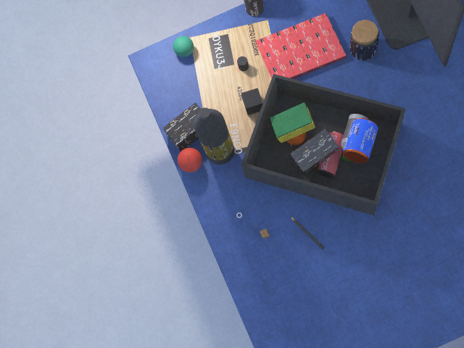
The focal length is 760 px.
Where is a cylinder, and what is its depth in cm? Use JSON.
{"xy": [243, 64], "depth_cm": 237.6}
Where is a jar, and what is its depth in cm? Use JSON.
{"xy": [364, 40], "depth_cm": 226.9}
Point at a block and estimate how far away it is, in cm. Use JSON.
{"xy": [252, 101], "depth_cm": 232.1}
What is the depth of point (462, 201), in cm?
220.3
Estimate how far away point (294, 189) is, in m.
2.244
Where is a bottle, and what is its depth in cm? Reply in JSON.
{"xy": [214, 135], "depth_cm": 210.6}
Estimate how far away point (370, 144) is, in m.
2.134
